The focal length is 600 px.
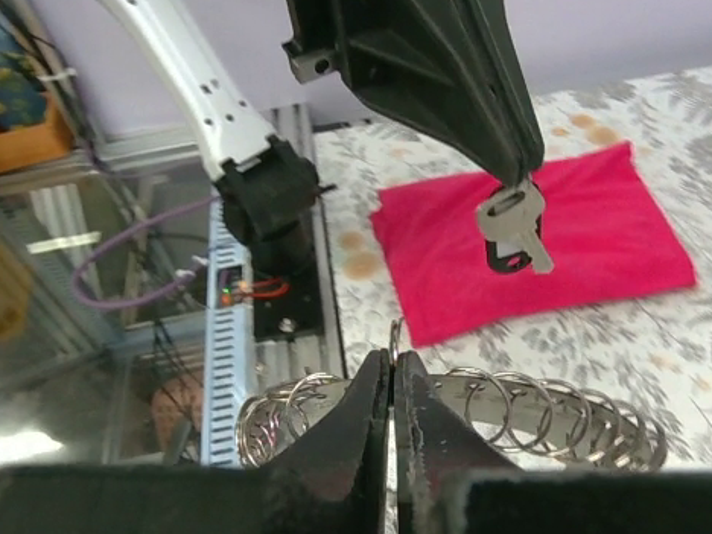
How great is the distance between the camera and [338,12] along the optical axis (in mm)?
207

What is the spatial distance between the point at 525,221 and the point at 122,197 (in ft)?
2.215

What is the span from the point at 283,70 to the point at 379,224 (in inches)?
11.96

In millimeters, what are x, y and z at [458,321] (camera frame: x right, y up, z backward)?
(97, -52, -554)

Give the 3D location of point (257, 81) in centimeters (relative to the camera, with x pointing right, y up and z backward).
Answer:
(-13.3, 25.3, -83.2)

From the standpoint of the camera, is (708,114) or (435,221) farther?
(708,114)

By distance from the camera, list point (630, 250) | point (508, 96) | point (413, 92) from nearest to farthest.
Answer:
point (508, 96), point (413, 92), point (630, 250)

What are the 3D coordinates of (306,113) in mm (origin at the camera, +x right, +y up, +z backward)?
(-68, 214, -845)

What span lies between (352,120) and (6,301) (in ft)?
1.638

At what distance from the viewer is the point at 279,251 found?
0.597 metres

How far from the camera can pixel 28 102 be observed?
0.844m

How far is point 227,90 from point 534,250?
37.7cm

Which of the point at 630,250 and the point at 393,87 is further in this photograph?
the point at 630,250

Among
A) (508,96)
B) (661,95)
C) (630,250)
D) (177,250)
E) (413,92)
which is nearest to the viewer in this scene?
(508,96)

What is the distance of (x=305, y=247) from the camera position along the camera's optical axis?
0.617m

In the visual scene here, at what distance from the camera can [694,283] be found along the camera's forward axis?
0.548m

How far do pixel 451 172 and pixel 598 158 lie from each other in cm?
17.1

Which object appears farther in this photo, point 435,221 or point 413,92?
point 435,221

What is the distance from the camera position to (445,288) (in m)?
0.576

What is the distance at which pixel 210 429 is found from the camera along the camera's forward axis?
0.531 m

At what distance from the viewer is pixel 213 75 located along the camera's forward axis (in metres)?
0.512

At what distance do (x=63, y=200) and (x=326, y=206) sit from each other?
349 millimetres

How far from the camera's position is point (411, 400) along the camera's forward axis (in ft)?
0.347
